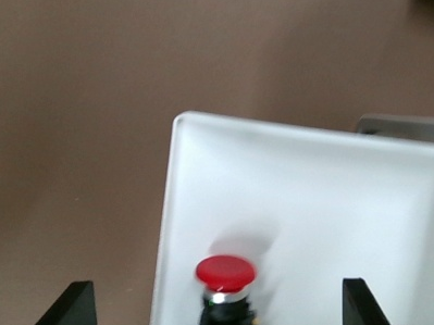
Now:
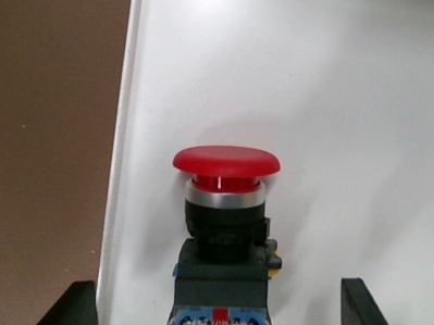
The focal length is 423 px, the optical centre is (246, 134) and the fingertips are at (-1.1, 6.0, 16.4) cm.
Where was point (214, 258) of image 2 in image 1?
out of view
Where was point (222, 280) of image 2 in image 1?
out of view
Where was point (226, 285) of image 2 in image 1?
out of view
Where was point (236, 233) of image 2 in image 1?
[231, 315]
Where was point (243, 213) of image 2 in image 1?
[235, 304]
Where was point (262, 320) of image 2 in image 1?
out of view
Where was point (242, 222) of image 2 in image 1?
[234, 308]
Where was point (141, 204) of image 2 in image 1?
[175, 291]
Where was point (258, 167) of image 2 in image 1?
[243, 279]
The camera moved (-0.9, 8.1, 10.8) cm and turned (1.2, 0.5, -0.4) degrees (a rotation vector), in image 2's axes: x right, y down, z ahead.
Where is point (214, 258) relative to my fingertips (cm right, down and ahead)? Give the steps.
Same point in image 1: out of view, so can't triangulate
Estimated depth ≈ 14.6 cm
Right of the camera = (x − centre x) × depth ÷ focal length = (214 − 246) × 14.6 ÷ 423 = -1.1 cm
Down from the camera = (y − centre y) × depth ÷ focal length = (258 − 134) × 14.6 ÷ 423 = 4.3 cm
From the fingertips = (right, down, depth) − fingertips = (-1.1, 4.3, 14.6) − (-1.1, 6.0, 16.4) = (0.0, -1.7, -1.8) cm
Between the fingers? no
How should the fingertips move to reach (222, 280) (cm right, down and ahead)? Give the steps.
Same point in image 1: out of view, so can't triangulate
Estimated depth ≈ 14.4 cm
Right of the camera = (x − centre x) × depth ÷ focal length = (222 − 246) × 14.4 ÷ 423 = -0.8 cm
Down from the camera = (y − centre y) × depth ÷ focal length = (280 − 134) × 14.4 ÷ 423 = 5.0 cm
From the fingertips = (right, down, depth) − fingertips = (-0.8, 5.0, 14.4) − (-1.1, 6.0, 16.4) = (0.3, -1.0, -2.0) cm
Between the fingers? maybe
